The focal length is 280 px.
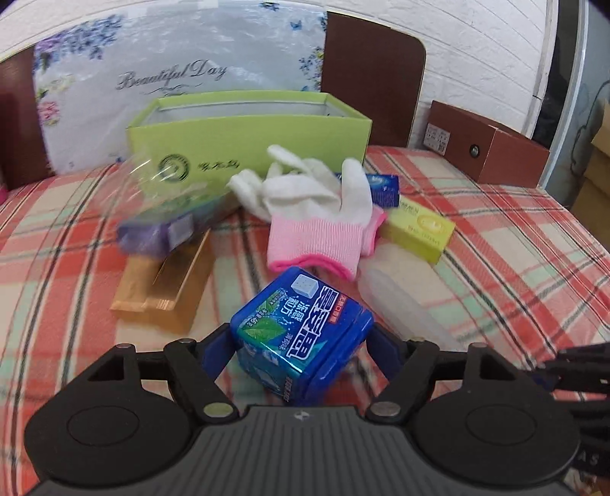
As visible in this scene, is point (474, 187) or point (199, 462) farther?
point (474, 187)

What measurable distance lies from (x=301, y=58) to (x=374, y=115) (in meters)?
0.177

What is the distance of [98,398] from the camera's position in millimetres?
54

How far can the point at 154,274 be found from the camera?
0.604 ft

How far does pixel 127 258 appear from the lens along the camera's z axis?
0.730 feet

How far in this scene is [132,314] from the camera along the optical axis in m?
0.167

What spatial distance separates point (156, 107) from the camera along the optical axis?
13.26 inches

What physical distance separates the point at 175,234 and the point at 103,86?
35.2 centimetres

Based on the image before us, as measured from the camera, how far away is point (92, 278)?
0.658 ft

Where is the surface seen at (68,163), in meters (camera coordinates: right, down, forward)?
(-0.403, -0.164, 0.346)

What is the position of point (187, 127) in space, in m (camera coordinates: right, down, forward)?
(-0.117, -0.135, 0.253)

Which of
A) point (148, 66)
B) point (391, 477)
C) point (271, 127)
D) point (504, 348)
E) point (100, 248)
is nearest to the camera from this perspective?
point (391, 477)

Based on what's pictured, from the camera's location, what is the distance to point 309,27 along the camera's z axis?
1.104ft

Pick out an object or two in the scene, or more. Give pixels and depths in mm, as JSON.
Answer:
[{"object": "open green box", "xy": [248, 134], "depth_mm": 278}, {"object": "blue gum box", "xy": [301, 332], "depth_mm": 129}, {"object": "brown box", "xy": [488, 141], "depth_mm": 385}, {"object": "purple-blue long box", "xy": [172, 225], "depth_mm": 167}, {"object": "gold packet", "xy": [168, 290], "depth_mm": 169}]

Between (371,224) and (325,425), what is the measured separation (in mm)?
211

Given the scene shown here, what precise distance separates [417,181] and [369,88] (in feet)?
0.648

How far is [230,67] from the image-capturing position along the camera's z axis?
1.147 ft

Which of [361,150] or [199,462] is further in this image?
[361,150]
